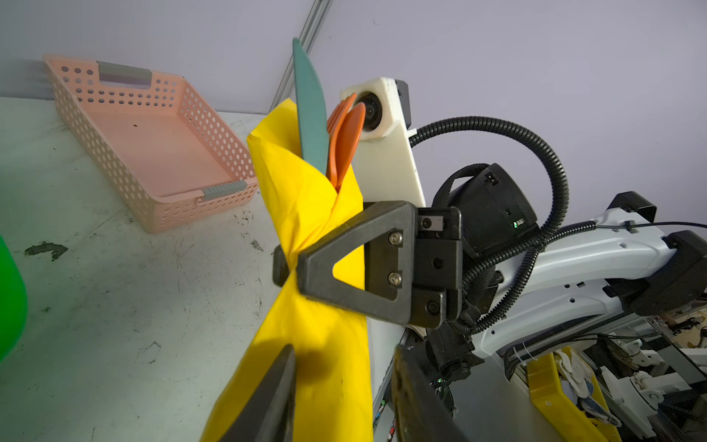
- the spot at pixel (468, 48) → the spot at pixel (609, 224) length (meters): 0.471
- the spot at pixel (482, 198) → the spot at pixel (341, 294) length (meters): 0.156
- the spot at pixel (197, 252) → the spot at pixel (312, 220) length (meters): 0.371
